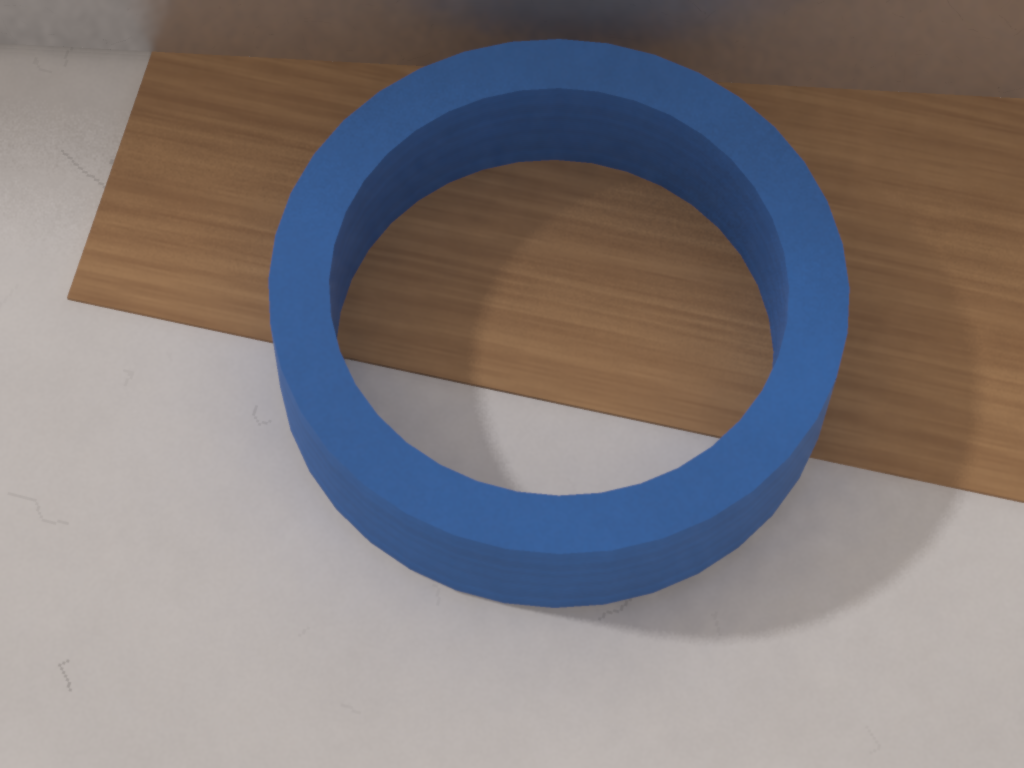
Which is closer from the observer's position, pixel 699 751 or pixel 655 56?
pixel 699 751

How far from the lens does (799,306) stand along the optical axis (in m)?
0.414

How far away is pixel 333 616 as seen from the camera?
41.6cm

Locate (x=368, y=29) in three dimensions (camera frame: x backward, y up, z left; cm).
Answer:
(-45.2, 6.4, 2.6)

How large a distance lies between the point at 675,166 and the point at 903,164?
44mm

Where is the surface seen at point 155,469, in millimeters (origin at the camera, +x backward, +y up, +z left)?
(-427, -15, 61)

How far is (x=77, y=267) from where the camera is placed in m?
0.443

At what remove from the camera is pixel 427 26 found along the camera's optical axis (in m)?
0.450

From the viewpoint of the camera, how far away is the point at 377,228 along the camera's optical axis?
443 millimetres

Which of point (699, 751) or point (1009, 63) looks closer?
point (699, 751)

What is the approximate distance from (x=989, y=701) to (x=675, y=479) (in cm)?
6.5

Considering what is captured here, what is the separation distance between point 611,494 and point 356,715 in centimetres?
5.6

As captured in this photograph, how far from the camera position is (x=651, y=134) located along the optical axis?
0.438m

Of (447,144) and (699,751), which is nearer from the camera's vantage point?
(699,751)

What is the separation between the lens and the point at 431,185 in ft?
1.470

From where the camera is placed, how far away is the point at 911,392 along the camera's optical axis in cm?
43.5

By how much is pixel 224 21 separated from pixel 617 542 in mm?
126

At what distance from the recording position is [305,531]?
423mm

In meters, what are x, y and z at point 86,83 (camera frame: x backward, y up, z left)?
(-0.460, 0.055, 0.078)

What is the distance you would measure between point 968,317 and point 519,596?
0.096 meters
